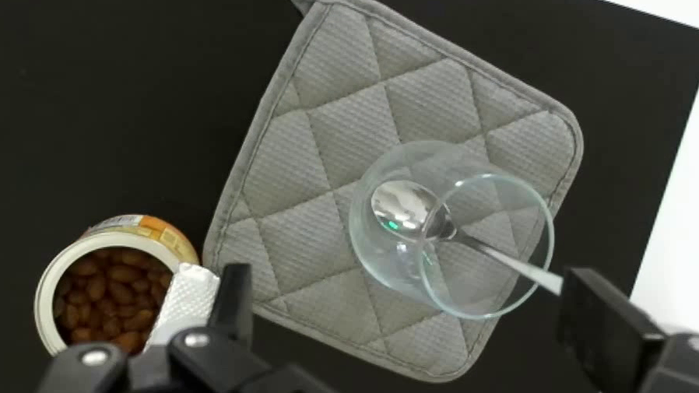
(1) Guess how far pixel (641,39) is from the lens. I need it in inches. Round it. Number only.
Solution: 16
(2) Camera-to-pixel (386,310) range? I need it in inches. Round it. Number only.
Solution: 15
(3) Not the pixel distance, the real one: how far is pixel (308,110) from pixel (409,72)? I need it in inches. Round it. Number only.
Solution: 3
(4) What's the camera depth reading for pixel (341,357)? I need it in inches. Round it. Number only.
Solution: 15
